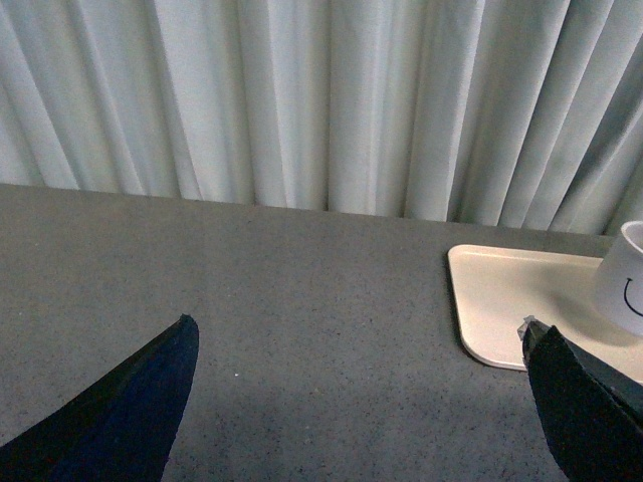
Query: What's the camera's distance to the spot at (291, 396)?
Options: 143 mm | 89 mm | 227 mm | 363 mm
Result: 363 mm
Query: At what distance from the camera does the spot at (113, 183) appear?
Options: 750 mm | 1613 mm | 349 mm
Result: 750 mm
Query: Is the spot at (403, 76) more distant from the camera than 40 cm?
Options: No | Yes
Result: Yes
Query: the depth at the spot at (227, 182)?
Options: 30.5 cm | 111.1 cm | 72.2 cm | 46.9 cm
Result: 72.2 cm
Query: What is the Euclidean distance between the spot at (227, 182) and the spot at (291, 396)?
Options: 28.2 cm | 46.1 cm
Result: 46.1 cm
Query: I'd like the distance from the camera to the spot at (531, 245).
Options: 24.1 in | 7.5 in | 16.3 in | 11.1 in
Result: 24.1 in
